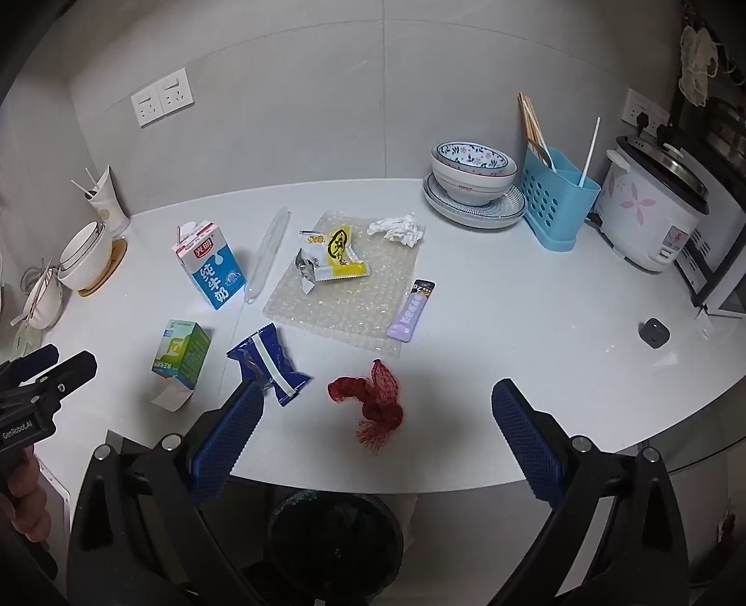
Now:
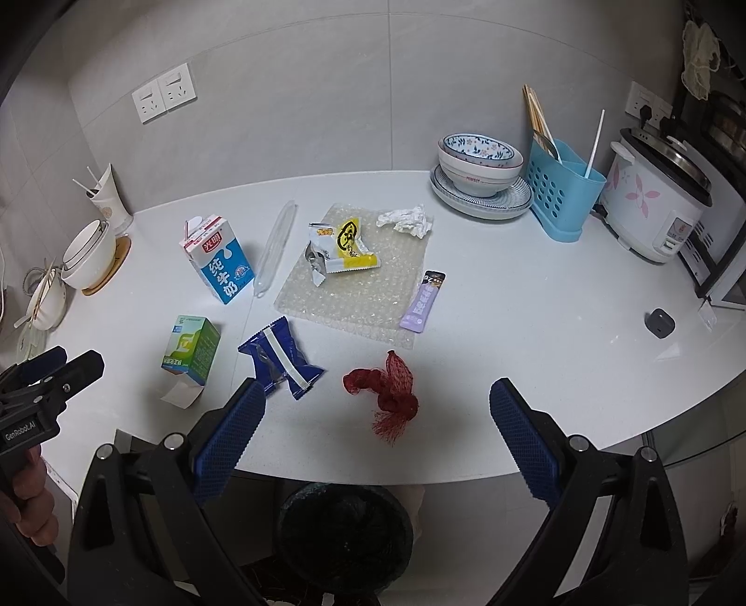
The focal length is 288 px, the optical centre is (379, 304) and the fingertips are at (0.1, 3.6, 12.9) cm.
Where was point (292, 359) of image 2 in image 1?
[279, 366]
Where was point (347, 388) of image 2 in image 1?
[332, 396]
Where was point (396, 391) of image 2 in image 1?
[381, 400]
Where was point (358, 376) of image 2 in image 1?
[343, 384]
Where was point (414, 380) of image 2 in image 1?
[399, 389]
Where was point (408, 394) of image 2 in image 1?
[393, 403]
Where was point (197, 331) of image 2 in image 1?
[187, 336]
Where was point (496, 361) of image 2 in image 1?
[484, 371]
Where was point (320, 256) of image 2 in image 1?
[309, 263]
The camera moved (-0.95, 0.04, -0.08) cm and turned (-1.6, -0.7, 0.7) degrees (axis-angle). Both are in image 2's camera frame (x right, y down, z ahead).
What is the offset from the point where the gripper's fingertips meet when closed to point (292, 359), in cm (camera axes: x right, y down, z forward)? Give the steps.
Match in image 1: (279, 366)
Lens distortion: small
Without the rotation = (279, 366) rotated by (1.6, 0.7, -0.7) degrees = (284, 359)
Parallax in x = 284 − 292 = -8 px, too small to triangulate
Estimated depth ≈ 28.8 cm
Right of the camera ≈ -9.1 cm
Down from the camera ≈ 5.8 cm
From the fingertips = (right, down, depth) − fingertips = (-9.1, 5.8, 28.8) − (0.1, 3.6, 12.9) = (-9.2, 2.2, 15.9) cm
Between the fingers? no
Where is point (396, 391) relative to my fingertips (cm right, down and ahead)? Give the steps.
Match in image 1: (381, 400)
Lens distortion: small
Without the rotation = (381, 400) rotated by (1.6, 0.7, -0.7) degrees = (386, 391)
Parallax in x = 386 − 396 = -10 px
Pixels from centre = 386 − 379 = 7 px
Depth = (focal length × move right − pixels from centre × move ahead) ÷ parallax = (288 × (-0.95) − 7 × (-0.08)) ÷ (-10) = (-273.6 − (-0.56)) ÷ (-10) = -273.04 ÷ (-10) = 27.3 cm
Right of the camera ≈ 1.7 cm
Down from the camera ≈ 8.6 cm
From the fingertips = (right, down, depth) − fingertips = (1.7, 8.6, 27.3) − (0.1, 3.6, 12.9) = (1.6, 5.0, 14.4) cm
Between the fingers? no
